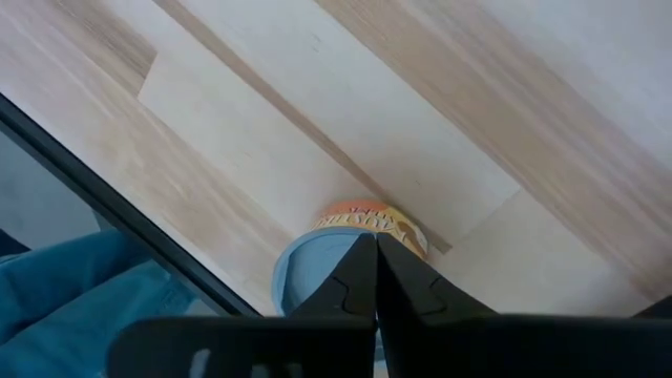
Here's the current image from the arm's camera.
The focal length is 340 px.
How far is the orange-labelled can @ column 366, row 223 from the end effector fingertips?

0.031 meters.

